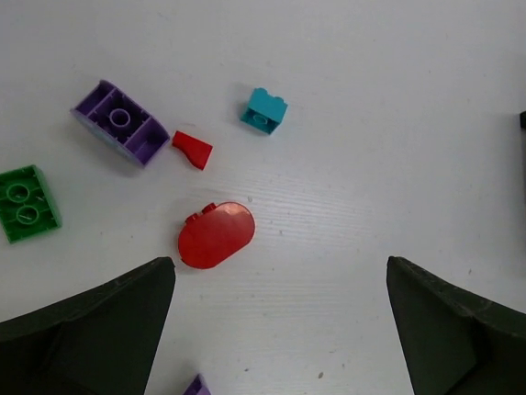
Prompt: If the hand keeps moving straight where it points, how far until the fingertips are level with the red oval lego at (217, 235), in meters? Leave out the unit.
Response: 0.087

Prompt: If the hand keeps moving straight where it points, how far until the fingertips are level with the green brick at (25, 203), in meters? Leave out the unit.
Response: 0.086

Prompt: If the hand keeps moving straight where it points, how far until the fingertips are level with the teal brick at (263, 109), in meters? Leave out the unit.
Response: 0.183

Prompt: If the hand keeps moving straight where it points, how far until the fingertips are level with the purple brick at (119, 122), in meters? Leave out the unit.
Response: 0.142

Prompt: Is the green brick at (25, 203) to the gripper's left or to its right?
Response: left

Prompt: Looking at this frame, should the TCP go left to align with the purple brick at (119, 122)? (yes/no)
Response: Yes.

